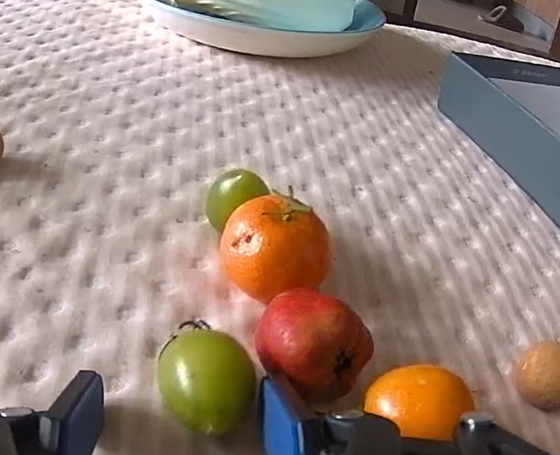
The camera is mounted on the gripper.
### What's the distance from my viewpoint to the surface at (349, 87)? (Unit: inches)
About 15.6 in.

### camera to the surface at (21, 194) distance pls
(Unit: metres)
About 0.236 m.

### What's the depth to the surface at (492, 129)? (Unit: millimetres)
Close to 344 mm.

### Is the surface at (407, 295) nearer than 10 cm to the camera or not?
no

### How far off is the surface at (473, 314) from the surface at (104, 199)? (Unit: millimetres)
approx 161 mm

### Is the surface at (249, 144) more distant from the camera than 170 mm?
yes

